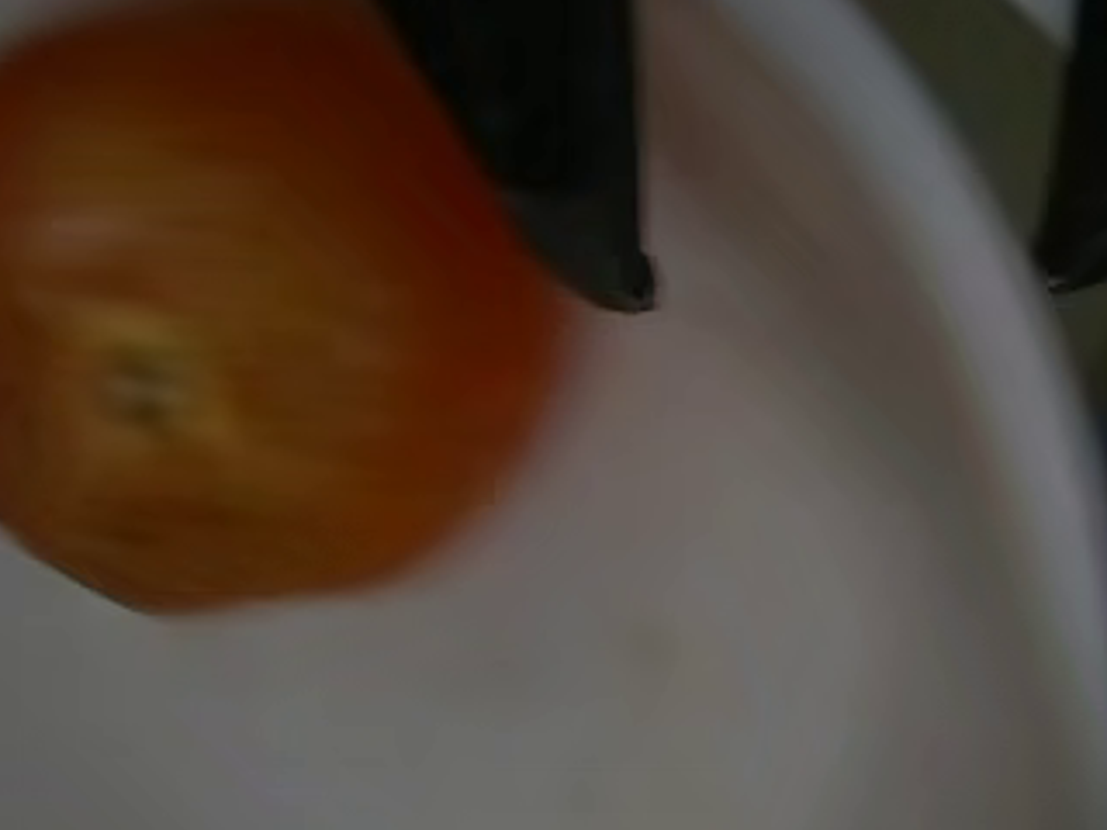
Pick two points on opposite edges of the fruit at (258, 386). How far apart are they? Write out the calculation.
Actual size ≈ 5.9 cm
Edges: (30, 36), (383, 578)
Apparent size = √((383 − 30)² + (578 − 36)²) = 647 px
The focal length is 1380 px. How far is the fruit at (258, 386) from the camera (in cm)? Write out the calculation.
Distance from the camera = focal length × actual size / apparent size = 1380 × 5.9 / 647 = 12.6 cm
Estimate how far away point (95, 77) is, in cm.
11.9
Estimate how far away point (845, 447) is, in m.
0.131
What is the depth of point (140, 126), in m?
0.118
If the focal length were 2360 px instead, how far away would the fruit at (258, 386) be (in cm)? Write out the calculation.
Distance from the camera = focal length × actual size / apparent size = 2360 × 5.9 / 647 = 21.5 cm
